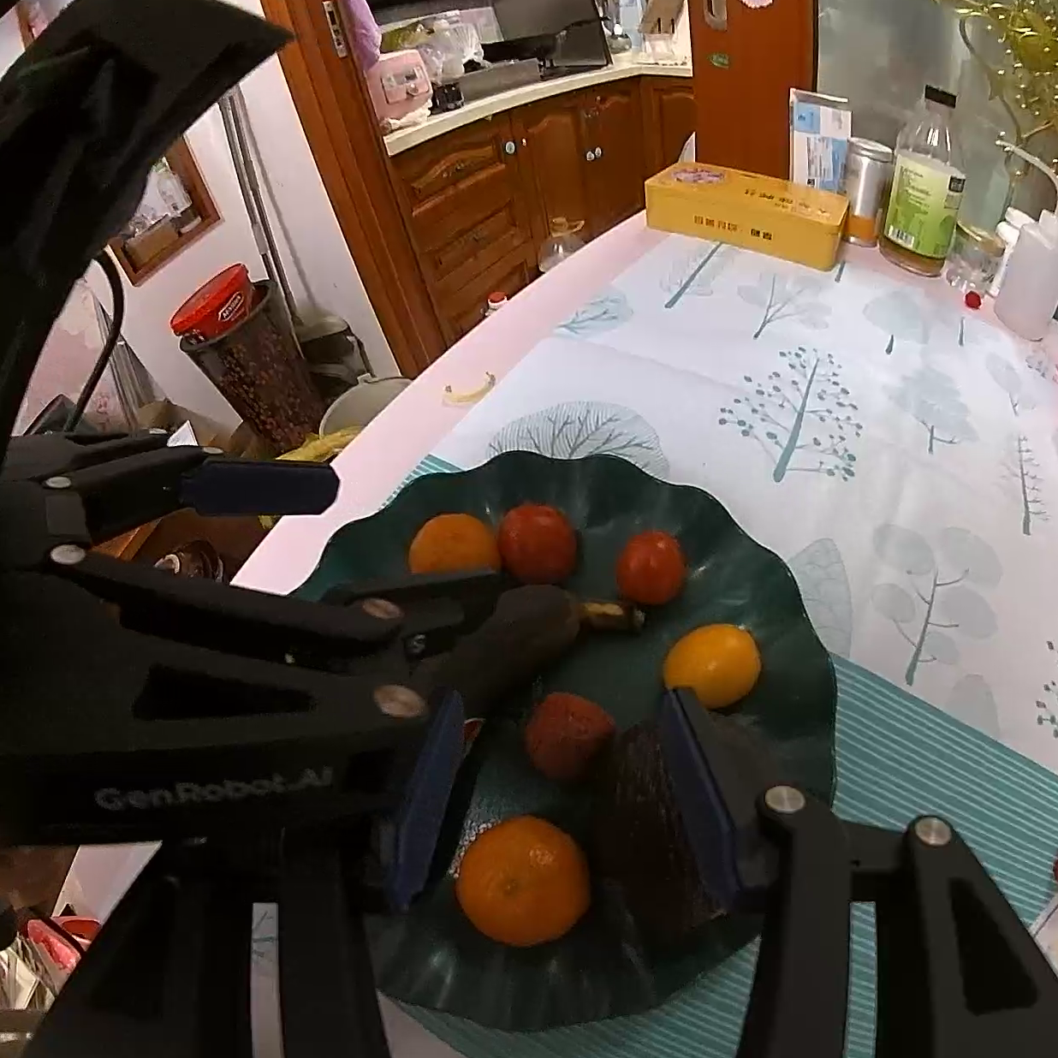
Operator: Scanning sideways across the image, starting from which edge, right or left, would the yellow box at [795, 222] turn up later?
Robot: left
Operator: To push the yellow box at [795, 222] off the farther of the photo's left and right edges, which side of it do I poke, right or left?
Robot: right
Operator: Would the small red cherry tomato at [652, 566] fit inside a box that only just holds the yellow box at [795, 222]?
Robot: yes
